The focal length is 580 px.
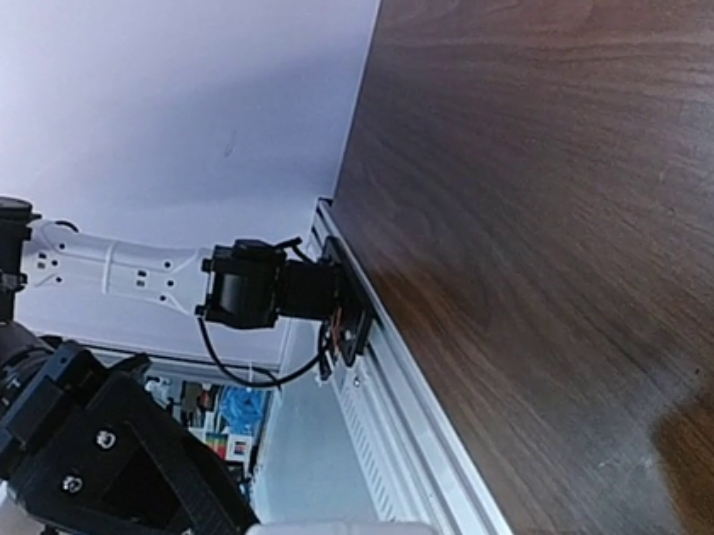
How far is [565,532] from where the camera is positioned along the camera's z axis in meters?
0.24

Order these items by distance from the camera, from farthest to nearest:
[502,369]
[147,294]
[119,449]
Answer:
[147,294], [502,369], [119,449]

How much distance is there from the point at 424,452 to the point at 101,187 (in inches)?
22.41

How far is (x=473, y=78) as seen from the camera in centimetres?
40.2

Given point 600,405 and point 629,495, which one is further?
point 600,405

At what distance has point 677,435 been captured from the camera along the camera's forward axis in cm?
19.2

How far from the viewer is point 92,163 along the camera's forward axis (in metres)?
0.71

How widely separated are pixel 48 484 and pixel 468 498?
0.24 m

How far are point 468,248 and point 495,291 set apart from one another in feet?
0.16

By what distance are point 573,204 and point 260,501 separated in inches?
32.01

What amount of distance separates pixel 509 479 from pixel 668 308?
0.450 feet

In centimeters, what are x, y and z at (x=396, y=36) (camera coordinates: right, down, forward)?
(4.5, -24.7, 58.5)

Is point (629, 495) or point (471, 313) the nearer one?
point (629, 495)

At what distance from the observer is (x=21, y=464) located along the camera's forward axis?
177 millimetres

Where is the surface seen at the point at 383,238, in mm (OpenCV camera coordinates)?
(25, -27, 540)

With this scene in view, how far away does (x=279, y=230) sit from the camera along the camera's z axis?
80.6 centimetres

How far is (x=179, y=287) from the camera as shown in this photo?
54.2 cm

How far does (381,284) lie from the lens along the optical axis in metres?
0.53

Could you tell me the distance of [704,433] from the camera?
0.18 m

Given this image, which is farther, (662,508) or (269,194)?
(269,194)

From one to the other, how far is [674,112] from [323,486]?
0.52 meters

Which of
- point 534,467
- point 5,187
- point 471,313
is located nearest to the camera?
point 534,467

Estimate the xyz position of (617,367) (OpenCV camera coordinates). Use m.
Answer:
(0.114, 0.044, 0.232)
